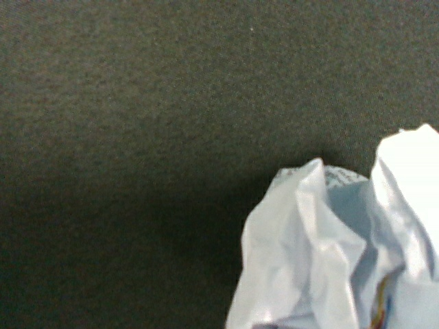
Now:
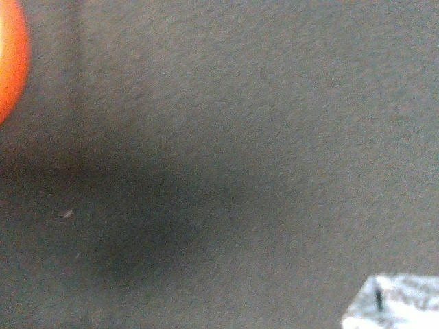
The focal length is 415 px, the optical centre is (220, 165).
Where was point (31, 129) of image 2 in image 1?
out of view
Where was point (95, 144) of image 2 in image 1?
out of view
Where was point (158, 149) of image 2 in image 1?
out of view
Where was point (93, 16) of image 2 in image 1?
out of view
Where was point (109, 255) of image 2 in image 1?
out of view
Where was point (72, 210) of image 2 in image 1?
out of view
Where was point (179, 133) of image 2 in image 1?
out of view
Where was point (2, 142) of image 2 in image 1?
out of view
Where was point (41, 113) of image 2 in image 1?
out of view
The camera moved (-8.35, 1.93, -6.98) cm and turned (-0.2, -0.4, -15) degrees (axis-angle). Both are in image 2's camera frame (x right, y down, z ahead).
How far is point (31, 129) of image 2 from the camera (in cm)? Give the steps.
Match in image 1: out of view, so can't triangulate
Estimated depth: about 19.3 cm
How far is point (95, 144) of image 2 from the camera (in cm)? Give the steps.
Match in image 1: out of view, so can't triangulate
Estimated depth: about 19.3 cm
